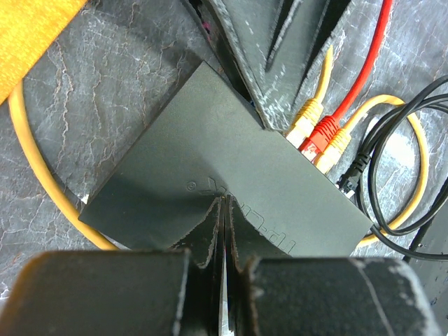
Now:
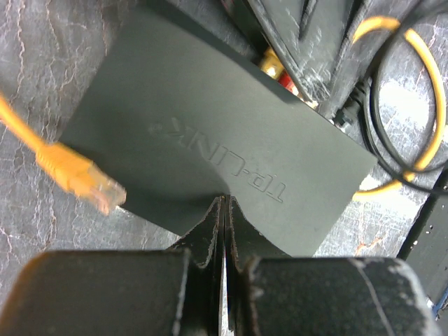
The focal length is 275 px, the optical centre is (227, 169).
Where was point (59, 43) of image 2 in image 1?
[102, 123]
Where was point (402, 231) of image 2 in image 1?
hidden
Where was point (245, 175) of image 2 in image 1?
hidden
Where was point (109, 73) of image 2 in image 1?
[158, 166]
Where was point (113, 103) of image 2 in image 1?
[158, 193]
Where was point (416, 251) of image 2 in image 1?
hidden
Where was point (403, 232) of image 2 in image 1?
hidden
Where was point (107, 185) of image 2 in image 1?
hidden
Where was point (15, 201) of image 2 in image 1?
hidden
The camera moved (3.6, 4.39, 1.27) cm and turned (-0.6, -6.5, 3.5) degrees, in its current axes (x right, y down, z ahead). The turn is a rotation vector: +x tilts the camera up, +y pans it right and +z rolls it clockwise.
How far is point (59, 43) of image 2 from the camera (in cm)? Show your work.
In image 1: (102, 123)
Lens distortion: small
Corrected for the turn = (102, 123) rotated by (0.6, 6.5, -3.5) degrees = (135, 129)
Shift in y = 129 − 43 = 86 px
Pixels from centre = 129 − 169 = -40 px
Depth = (focal length × move down − pixels from centre × move ahead) / shift = (275 × 4.39 − (-40) × 1.27) / 86 = (1207.25 − (-50.8)) / 86 = 1258.05 / 86 = 14.6 cm
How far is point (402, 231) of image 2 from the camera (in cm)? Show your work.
In image 1: hidden, so can't triangulate
Depth ≈ 22.8 cm
